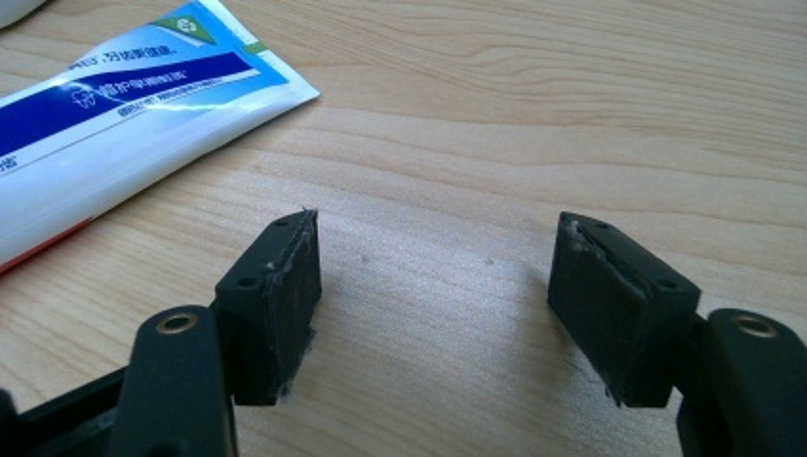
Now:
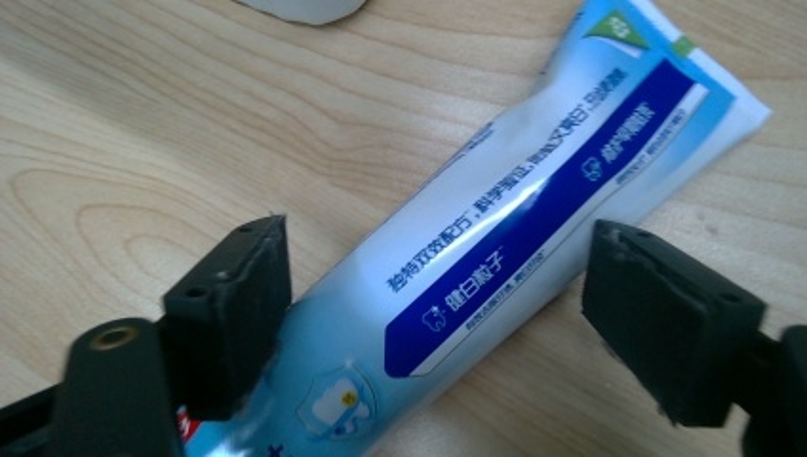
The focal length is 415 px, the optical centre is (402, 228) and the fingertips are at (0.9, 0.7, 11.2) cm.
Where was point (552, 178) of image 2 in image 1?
[27, 98]
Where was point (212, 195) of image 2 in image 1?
out of view
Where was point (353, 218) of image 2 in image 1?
out of view
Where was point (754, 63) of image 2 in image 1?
[312, 56]
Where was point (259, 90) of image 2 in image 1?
out of view
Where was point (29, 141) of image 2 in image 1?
out of view
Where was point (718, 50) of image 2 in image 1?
[289, 50]
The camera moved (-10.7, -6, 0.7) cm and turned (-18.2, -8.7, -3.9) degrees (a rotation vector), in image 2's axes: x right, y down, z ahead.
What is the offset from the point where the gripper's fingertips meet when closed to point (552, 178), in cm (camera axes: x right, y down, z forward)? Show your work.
In image 1: (27, 98)
Lens distortion: small
With the camera's turn undone = (27, 98) rotated by (18.2, 8.7, 3.9) degrees = (93, -67)
Shift in x = 93 - 552 = -459 px
Pixels from centre = 93 - 402 = -309 px
Depth = (focal length × move right - pixels from centre × move ahead) / shift = (415 × (-10.7) - (-309) × 0.7) / (-459) = (-4440.5 - (-216.3)) / (-459) = -4224.2 / (-459) = 9.2 cm
Right of the camera = (x - centre x) × depth / focal length = (552 - 402) × 9.2 / 415 = 3.3 cm
Down from the camera = (y - centre y) × depth / focal length = (178 - 228) × 9.2 / 415 = -1.1 cm
Offset = (right, down, depth) - fingertips = (3.3, -1.1, 9.2) - (0.9, 0.7, 11.2) = (2.4, -1.8, -2.0) cm
Between the fingers? no
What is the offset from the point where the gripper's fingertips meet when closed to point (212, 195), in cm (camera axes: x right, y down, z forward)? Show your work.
In image 1: out of view, so can't triangulate
Depth ≈ 13.1 cm
Right of the camera = (x - centre x) × depth / focal length = (212 - 402) × 13.1 / 415 = -6.0 cm
Down from the camera = (y - centre y) × depth / focal length = (195 - 228) × 13.1 / 415 = -1.0 cm
Offset = (right, down, depth) - fingertips = (-6.0, -1.0, 13.1) - (0.9, 0.7, 11.2) = (-6.9, -1.7, 1.9) cm
Between the fingers? no
